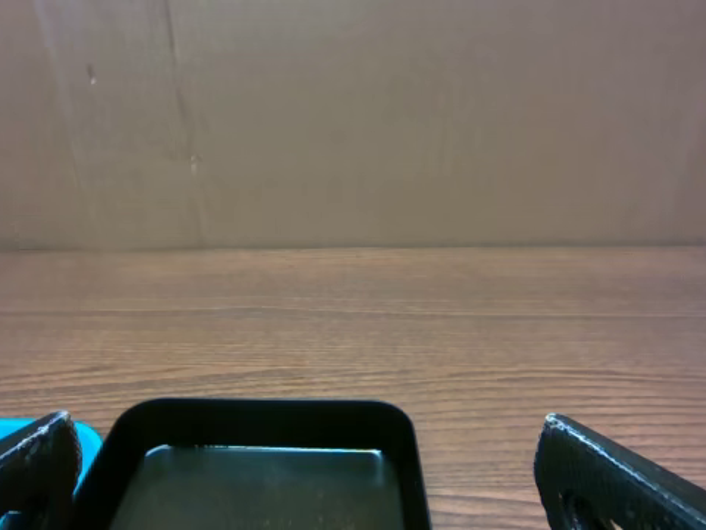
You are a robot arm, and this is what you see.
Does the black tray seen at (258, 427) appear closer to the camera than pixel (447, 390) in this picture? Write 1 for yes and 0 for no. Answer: 1
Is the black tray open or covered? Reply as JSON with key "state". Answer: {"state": "open"}
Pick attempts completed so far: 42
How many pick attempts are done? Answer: 42 pick attempts have been completed so far.
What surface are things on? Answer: A brown wood-grain surface
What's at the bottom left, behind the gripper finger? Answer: A bright blue object with a rounded edge
